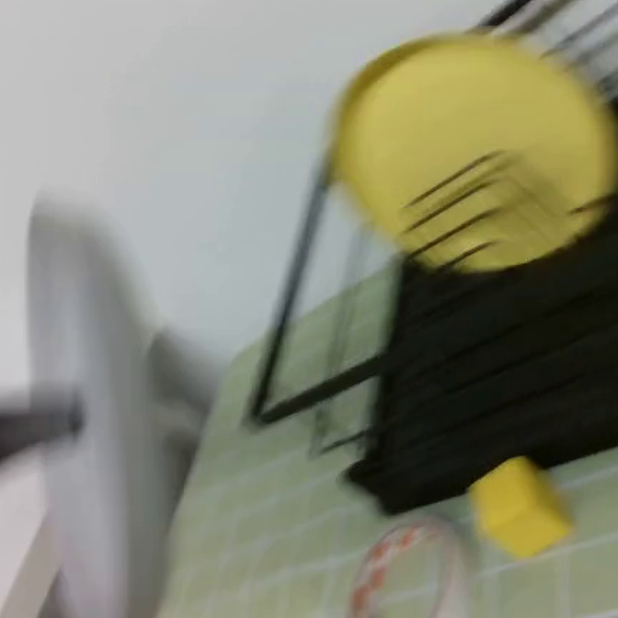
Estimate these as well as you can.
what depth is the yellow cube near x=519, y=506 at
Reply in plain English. Measured from the camera, the yellow cube near x=519, y=506 is 18.7 inches away.
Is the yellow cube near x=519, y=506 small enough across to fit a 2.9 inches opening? Yes
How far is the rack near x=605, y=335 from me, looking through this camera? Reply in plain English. Measured from the camera, the rack near x=605, y=335 is 19.8 inches away.
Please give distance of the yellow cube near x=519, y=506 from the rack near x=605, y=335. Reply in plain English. The vector from the yellow cube near x=519, y=506 to the rack near x=605, y=335 has a length of 4.4 inches.
